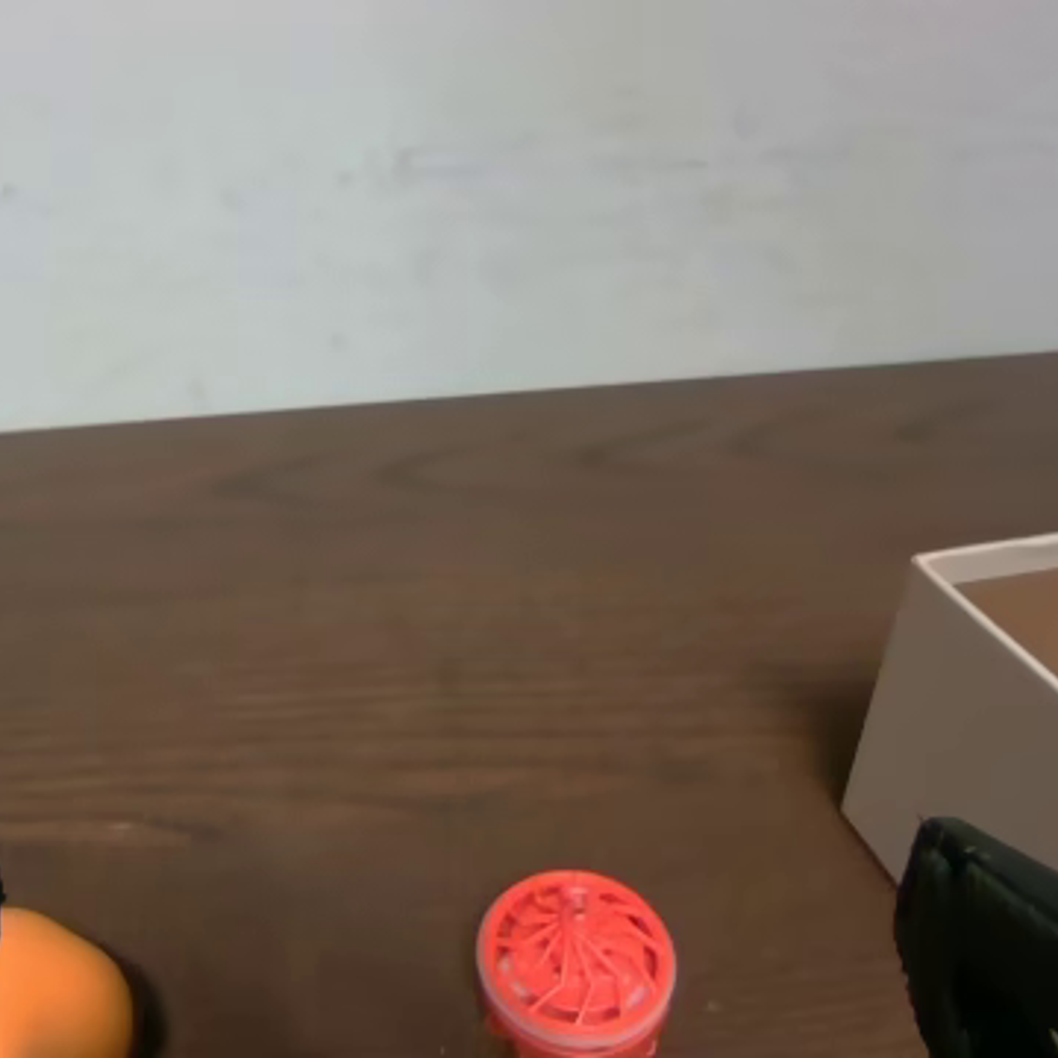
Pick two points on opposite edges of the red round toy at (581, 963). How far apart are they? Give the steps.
Physical span ≈ 5.0 cm
Edges: (480, 963), (674, 963)
Span in pixels = 674 - 480 = 194 px
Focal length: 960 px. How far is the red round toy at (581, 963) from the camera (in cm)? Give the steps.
Distance from the camera = focal length * physical span / span in pixels = 960 * 5.0 / 194 = 24.7 cm
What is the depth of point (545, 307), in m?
0.599
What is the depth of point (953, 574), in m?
0.268
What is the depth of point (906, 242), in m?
0.609
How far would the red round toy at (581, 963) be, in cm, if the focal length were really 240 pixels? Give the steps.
Distance from the camera = focal length * physical span / span in pixels = 240 * 5.0 / 194 = 6.2 cm
